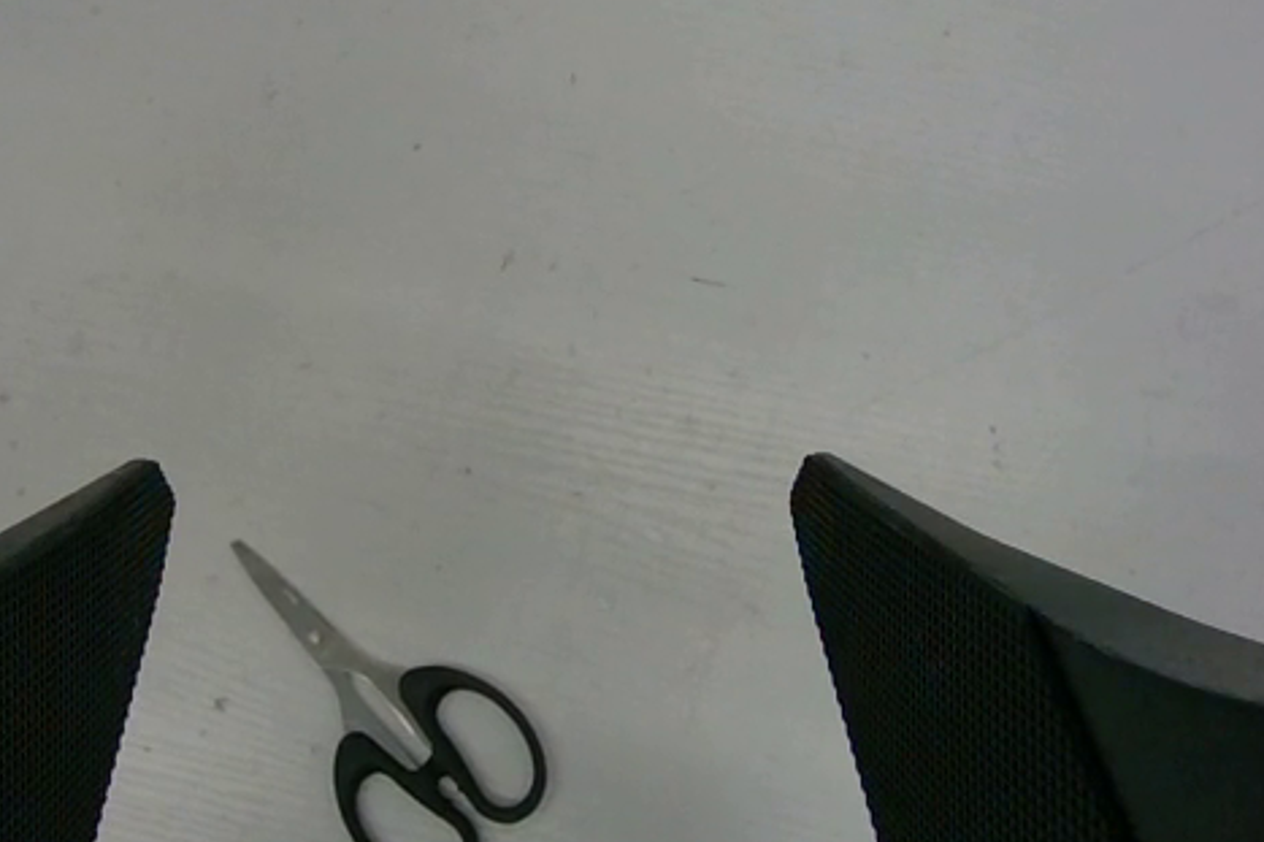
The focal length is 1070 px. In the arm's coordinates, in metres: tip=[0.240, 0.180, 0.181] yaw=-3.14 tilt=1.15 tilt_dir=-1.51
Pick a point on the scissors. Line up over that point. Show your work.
Scissors: at (404, 745)
Spot straight below the gripper: (565, 551)
Error right in the image: about -0.046 m
Error up in the image: about -0.055 m
Image right, in the arm's axes = (cos(yaw), sin(yaw)) = (cos(-3.14), sin(-3.14)) = (-1.000, -0.002)
Image up, in the arm's axes = (-sin(yaw), cos(yaw)) = (0.002, -1.000)
Move = error right * image right + error up * image up = -0.046 * (-1.000, -0.002) + (-0.055) * (0.002, -1.000) = (0.046, 0.055) m
Goal = tip + move = (0.240, 0.180) + (0.046, 0.055) = (0.286, 0.235) m
Length of the move = sqrt(0.046^2 + 0.055^2) = 0.072 m
Lined up already (within 0.02 m)? 0.072 >= 0.02, so no
